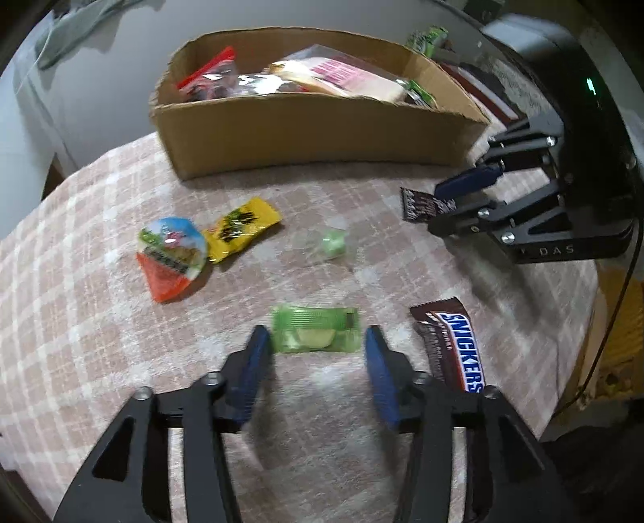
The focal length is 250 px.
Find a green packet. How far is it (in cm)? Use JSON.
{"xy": [300, 329], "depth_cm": 12.5}
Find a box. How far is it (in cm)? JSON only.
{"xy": [209, 136], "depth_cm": 11.9}
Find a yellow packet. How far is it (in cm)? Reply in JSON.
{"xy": [233, 231], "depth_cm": 13.1}
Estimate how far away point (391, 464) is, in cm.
10.2
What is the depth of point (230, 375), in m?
0.079
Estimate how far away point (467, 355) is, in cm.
11.1
